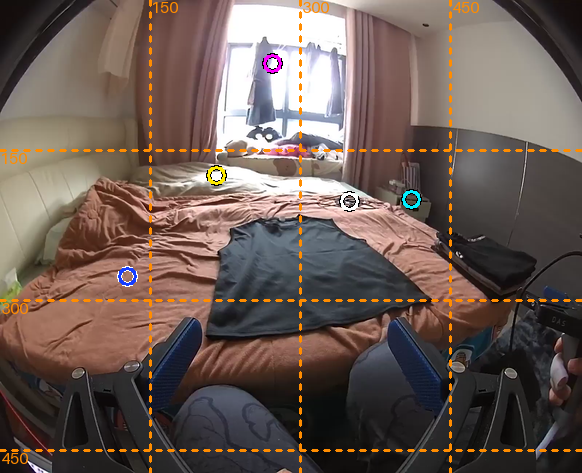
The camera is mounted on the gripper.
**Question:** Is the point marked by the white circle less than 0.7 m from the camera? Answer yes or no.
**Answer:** no

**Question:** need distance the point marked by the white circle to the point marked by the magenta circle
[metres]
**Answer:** 1.74 m

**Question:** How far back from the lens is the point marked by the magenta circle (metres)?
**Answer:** 1.62 m

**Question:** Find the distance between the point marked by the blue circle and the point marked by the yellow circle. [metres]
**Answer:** 0.99 m

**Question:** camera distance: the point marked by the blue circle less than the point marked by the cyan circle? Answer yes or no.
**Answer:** yes

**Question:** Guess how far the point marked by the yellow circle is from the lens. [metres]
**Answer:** 1.29 m

